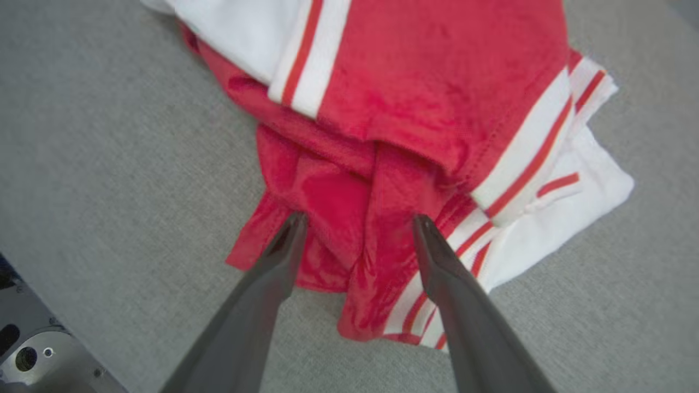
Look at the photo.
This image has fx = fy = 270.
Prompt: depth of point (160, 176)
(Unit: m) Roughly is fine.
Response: About 0.13 metres

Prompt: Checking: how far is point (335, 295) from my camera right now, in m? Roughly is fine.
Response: About 0.13 metres

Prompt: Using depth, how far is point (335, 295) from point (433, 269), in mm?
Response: About 65 millimetres

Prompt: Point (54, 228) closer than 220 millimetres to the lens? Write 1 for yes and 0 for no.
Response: 1

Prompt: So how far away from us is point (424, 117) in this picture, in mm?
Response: About 88 millimetres

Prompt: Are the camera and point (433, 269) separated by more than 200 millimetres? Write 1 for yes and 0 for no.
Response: 0

